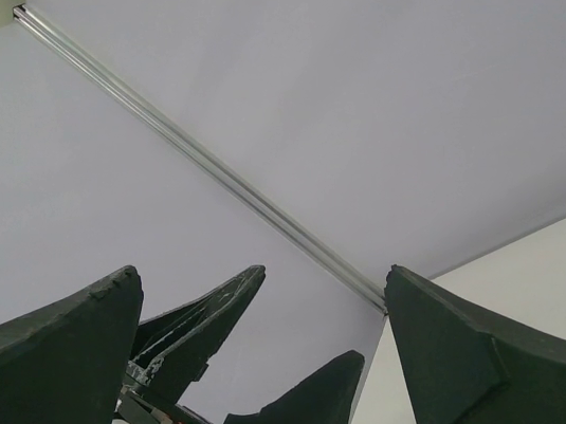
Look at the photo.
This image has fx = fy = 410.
**Question:** What's the depth to pixel (382, 315)?
**Answer:** about 88.9 centimetres

**Question:** From this vantage point, how far off is pixel (22, 87)?
**Answer:** about 75.1 centimetres

**Question:** Along the viewing direction, how far away is pixel (316, 294)?
**Answer:** about 83.5 centimetres

**Question:** What is the distance between the camera and pixel (266, 308)?
**Answer:** about 76.7 centimetres

